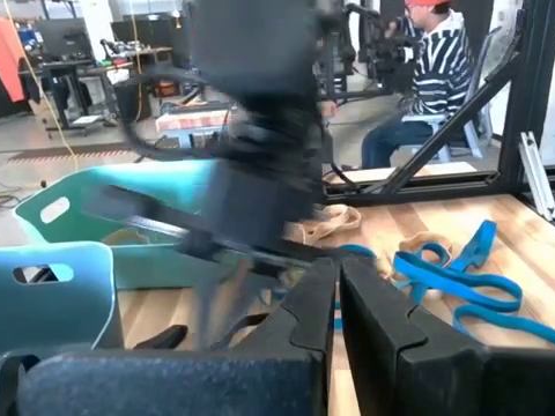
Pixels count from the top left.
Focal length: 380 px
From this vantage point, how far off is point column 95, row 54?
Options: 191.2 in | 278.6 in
191.2 in

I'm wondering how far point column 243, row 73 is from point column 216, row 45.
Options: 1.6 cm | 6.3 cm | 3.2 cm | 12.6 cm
1.6 cm

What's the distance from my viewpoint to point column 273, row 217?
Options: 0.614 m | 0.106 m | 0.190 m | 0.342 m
0.190 m

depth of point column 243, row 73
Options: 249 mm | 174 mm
174 mm

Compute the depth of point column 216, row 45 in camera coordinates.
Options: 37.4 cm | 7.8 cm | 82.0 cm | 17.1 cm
17.1 cm

